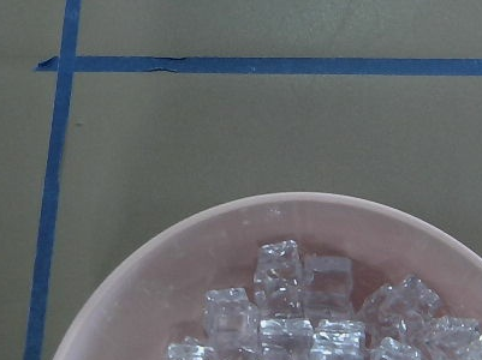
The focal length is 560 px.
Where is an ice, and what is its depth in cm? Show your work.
Location: (279, 268)
Edge pixels: (254, 280), (301, 278)
Apparent span = √((301 − 254)² + (280 − 278)²) = 47 px
Actual span ≈ 2.3 cm
Depth = focal length × actual span ÷ apparent span = 560 × 2.3 ÷ 47 = 27.4 cm
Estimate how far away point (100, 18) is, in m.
0.345
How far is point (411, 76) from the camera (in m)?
0.325
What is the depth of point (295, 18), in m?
0.336
